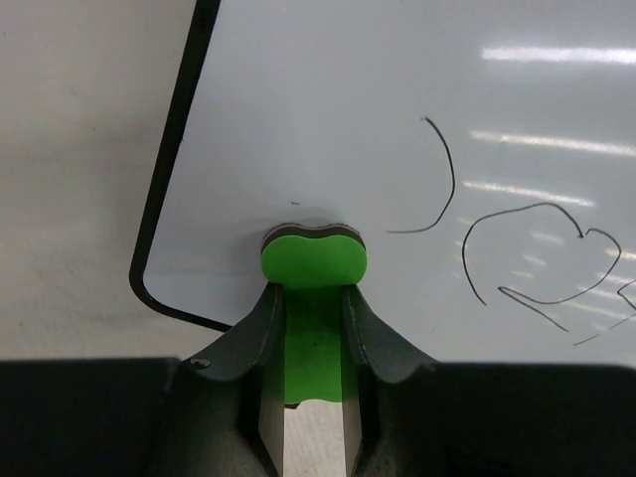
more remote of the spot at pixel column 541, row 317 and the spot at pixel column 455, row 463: The spot at pixel column 541, row 317.
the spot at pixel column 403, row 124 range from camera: 0.118 m.
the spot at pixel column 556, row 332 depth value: 0.183 m.
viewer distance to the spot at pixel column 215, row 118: 0.116 m.
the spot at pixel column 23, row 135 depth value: 0.175 m.
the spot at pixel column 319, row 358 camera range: 0.144 m.
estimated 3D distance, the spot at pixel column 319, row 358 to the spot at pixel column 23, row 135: 0.166 m.
